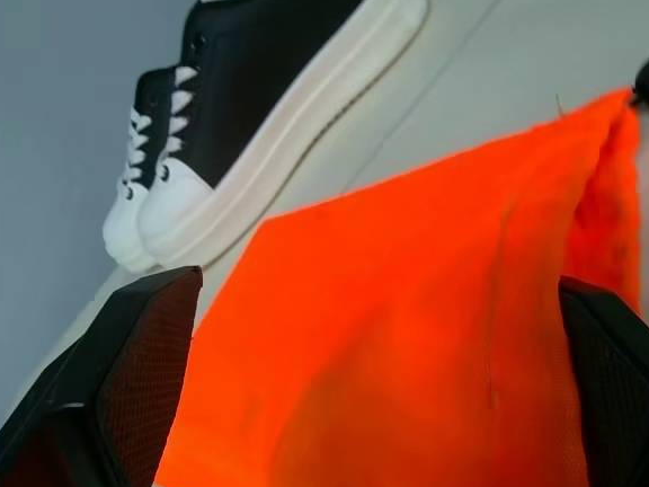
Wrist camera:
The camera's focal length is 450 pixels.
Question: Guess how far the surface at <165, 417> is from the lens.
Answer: 7.8cm

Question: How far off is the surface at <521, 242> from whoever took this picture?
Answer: 11.0cm

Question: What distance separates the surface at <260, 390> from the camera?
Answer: 14.9cm

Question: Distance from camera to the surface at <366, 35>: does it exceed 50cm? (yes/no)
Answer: no

